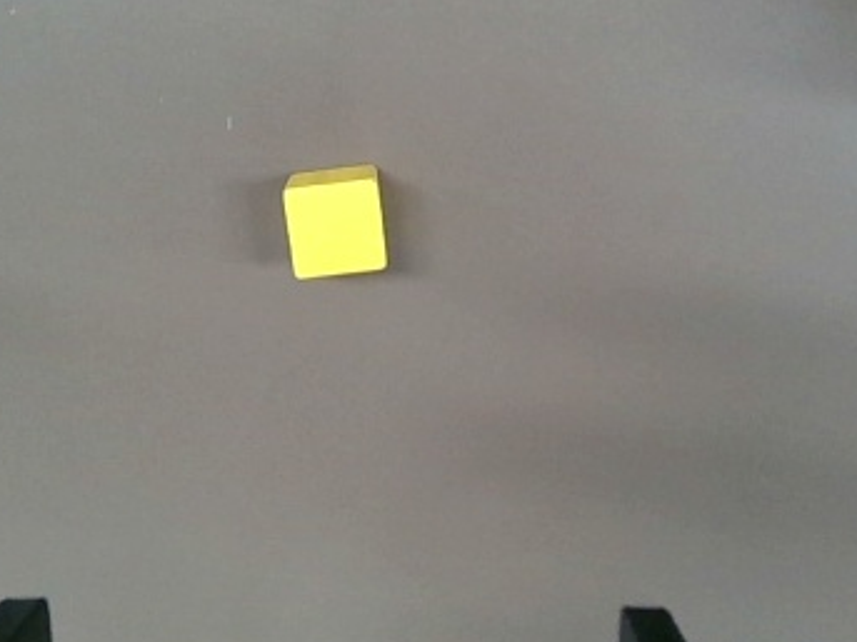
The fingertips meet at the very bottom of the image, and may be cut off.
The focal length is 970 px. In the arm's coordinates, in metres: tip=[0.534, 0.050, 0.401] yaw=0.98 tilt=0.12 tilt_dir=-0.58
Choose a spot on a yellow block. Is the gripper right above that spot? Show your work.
Yellow block: pixel (333, 223)
Going straight down, the gripper lands at: (379, 233)
Offset right in the image ≈ -0.024 m
Offset up in the image ≈ 0.005 m
Image right, in the arm's axes = (cos(yaw), sin(yaw)) = (cos(0.98), sin(0.98)) = (0.557, 0.830)
Image up, in the arm's axes = (-sin(yaw), cos(yaw)) = (-0.830, 0.557)
Move = offset right × image right + offset up × image up = -0.024 × (0.557, 0.830) + 0.005 × (-0.830, 0.557) = (-0.018, -0.017) m
Target = tip + move = (0.534, 0.050) + (-0.018, -0.017) = (0.516, 0.033) m
Length of the move = √((-0.018)² + (-0.017)²) = 0.025 m
Lined up (within 0.02 m)? 0.025 ≥ 0.02, so no
